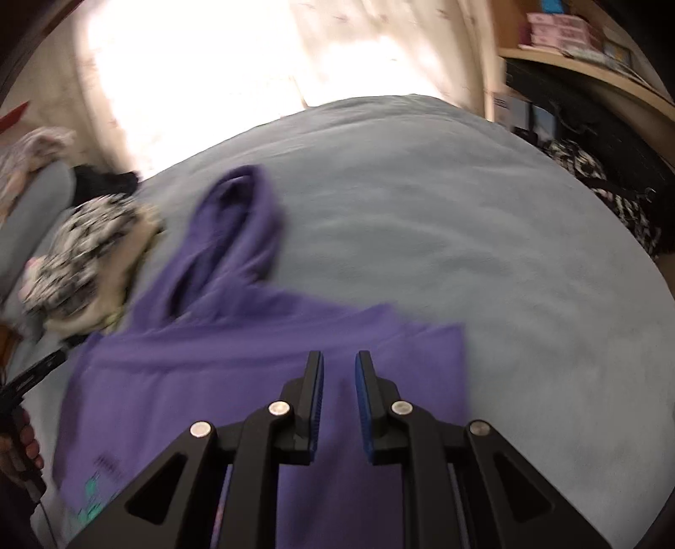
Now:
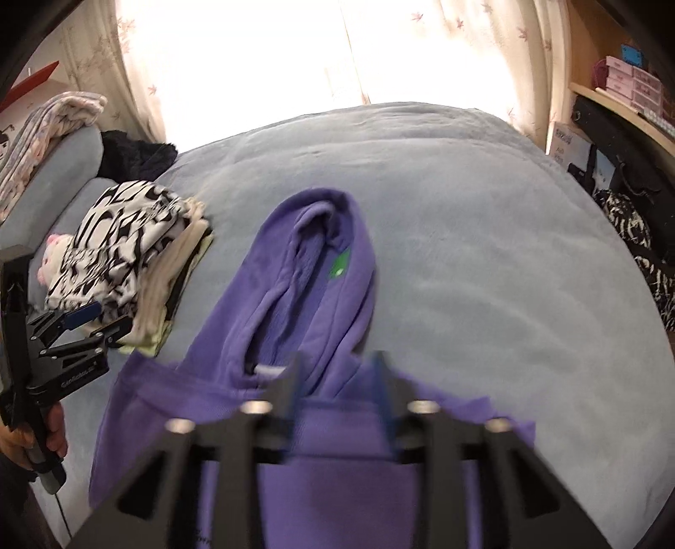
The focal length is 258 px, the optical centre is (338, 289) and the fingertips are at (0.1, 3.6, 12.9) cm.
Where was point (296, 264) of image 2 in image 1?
[216, 229]
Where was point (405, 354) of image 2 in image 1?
[306, 281]
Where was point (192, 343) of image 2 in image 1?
[136, 309]
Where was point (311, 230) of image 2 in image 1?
[230, 201]
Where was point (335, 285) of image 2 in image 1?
[242, 237]
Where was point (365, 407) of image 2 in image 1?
[266, 324]
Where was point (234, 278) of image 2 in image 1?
[173, 255]
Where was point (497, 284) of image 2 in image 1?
[405, 210]
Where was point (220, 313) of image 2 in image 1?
[158, 281]
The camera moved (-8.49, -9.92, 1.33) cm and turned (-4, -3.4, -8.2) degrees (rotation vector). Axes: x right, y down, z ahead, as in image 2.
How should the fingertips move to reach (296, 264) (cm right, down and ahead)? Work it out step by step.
Match in image 1: (216, 229)
Lens distortion: too large to triangulate
Depth ~ 31.4 cm
Right of the camera = (x - centre x) * depth / focal length = (296 - 338) * 31.4 / 258 = -5.1 cm
Down from the camera = (y - centre y) * depth / focal length = (264 - 289) * 31.4 / 258 = -3.0 cm
From the fingertips = (right, down, depth) - fingertips = (-5.1, -3.0, 31.4) - (0.1, 3.6, 12.9) = (-5.2, -6.6, 18.5) cm
Between the fingers? no
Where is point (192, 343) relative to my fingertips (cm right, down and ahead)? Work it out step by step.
Match in image 1: (136, 309)
Lens distortion: too large to triangulate
Depth ~ 28.5 cm
Right of the camera ~ -18.5 cm
Down from the camera ~ 6.7 cm
From the fingertips = (right, down, depth) - fingertips = (-18.5, 6.7, 28.5) - (0.1, 3.6, 12.9) = (-18.6, 3.1, 15.6) cm
Between the fingers? no
